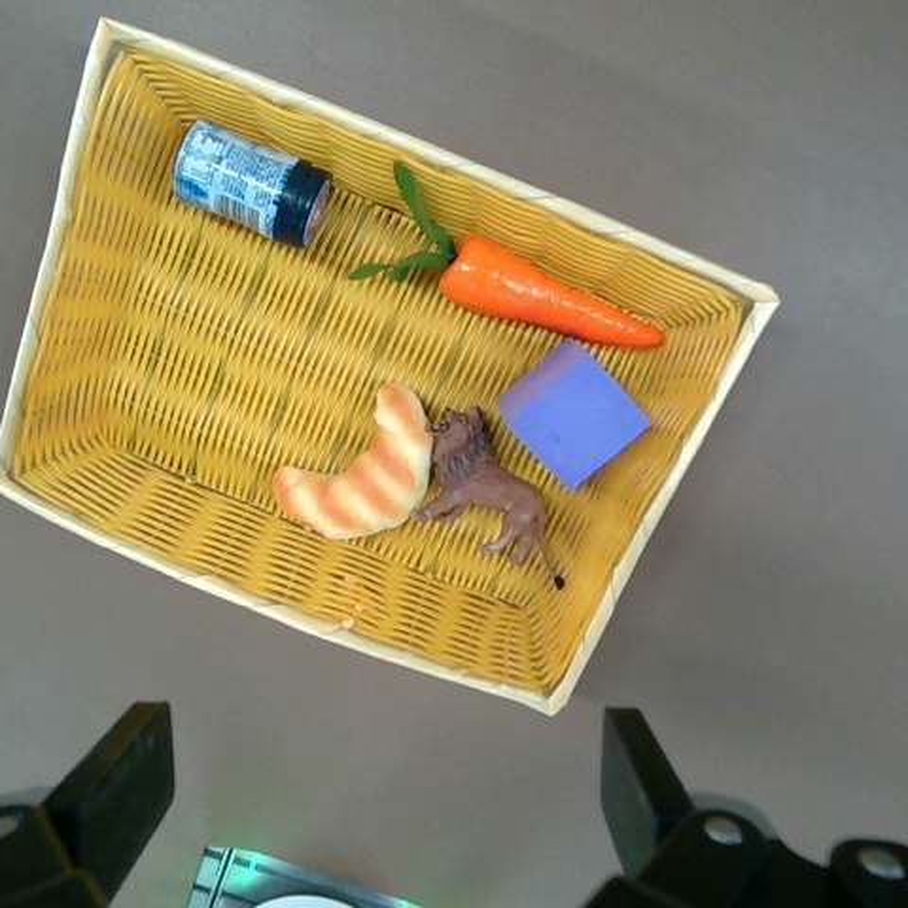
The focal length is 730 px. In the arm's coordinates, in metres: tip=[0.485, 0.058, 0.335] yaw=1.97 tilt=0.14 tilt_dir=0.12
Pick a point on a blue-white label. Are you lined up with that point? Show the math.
Blue-white label: at (226, 174)
Spot straight below the gripper: (440, 429)
Gap right in the image ~ -0.115 m
Gap up in the image ~ 0.151 m
Image right, in the arm's axes = (cos(yaw), sin(yaw)) = (cos(1.97), sin(1.97)) = (-0.389, 0.921)
Image up, in the arm's axes = (-sin(yaw), cos(yaw)) = (-0.921, -0.389)
Move = gap right * image right + gap up * image up = -0.115 * (-0.389, 0.921) + 0.151 * (-0.921, -0.389) = (-0.094, -0.165) m
Target = tip + move = (0.485, 0.058) + (-0.094, -0.165) = (0.391, -0.107) m
Length of the move = sqrt((-0.094)**2 + (-0.165)**2) = 0.190 m
Lined up (within 0.02 m)? 0.190 >= 0.02, so no
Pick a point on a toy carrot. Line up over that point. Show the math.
Toy carrot: at (487, 279)
Spot straight below the gripper: (440, 429)
Gap right in the image ~ 0.028 m
Gap up in the image ~ 0.092 m
Image right, in the arm's axes = (cos(yaw), sin(yaw)) = (cos(1.97), sin(1.97)) = (-0.389, 0.921)
Image up, in the arm's axes = (-sin(yaw), cos(yaw)) = (-0.921, -0.389)
Move = gap right * image right + gap up * image up = 0.028 * (-0.389, 0.921) + 0.092 * (-0.921, -0.389) = (-0.096, -0.010) m
Target = tip + move = (0.485, 0.058) + (-0.096, -0.010) = (0.389, 0.048) m
Length of the move = sqrt((-0.096)**2 + (-0.010)**2) = 0.097 m
Already lined up (within 0.02 m)? 0.097 >= 0.02, so no
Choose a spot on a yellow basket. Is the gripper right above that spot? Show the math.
Yellow basket: at (201, 354)
Spot straight below the gripper: (440, 429)
Gap right in the image ~ -0.158 m
Gap up in the image ~ 0.046 m
Image right, in the arm's axes = (cos(yaw), sin(yaw)) = (cos(1.97), sin(1.97)) = (-0.389, 0.921)
Image up, in the arm's axes = (-sin(yaw), cos(yaw)) = (-0.921, -0.389)
Move = gap right * image right + gap up * image up = -0.158 * (-0.389, 0.921) + 0.046 * (-0.921, -0.389) = (0.019, -0.163) m
Target = tip + move = (0.485, 0.058) + (0.019, -0.163) = (0.504, -0.105) m
Length of the move = sqrt(0.019**2 + (-0.163)**2) = 0.164 m
Lined up (within 0.02 m)? 0.164 >= 0.02, so no
